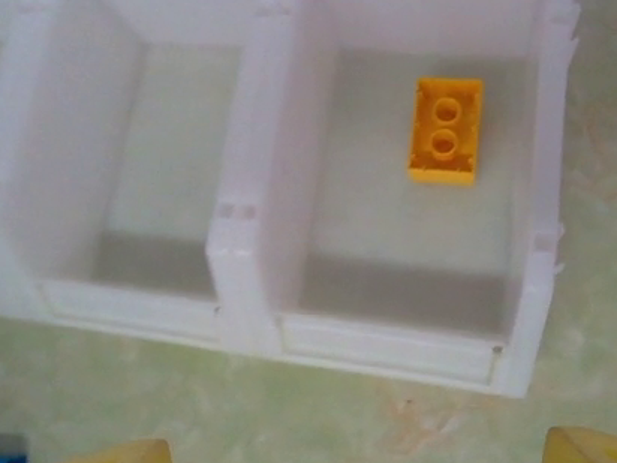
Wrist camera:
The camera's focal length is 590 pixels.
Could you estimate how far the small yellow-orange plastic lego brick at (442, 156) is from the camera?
Roughly 27.7 cm.
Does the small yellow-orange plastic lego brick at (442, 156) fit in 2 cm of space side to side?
Nope.
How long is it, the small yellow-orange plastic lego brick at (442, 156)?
Roughly 5.1 cm.
